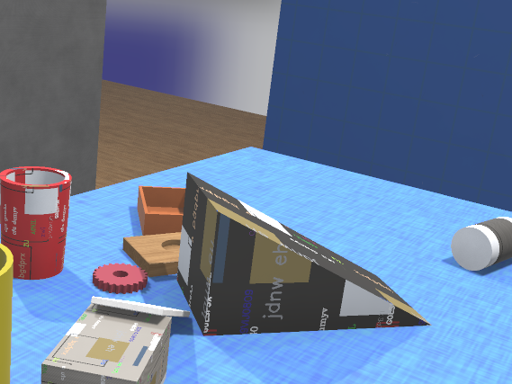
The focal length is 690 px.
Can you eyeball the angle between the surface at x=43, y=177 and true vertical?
2°
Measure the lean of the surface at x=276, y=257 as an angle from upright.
0°
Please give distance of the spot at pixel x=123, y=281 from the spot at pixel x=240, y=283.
110 millimeters
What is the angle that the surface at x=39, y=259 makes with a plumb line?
3°
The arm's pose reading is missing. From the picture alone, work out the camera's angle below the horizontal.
17°
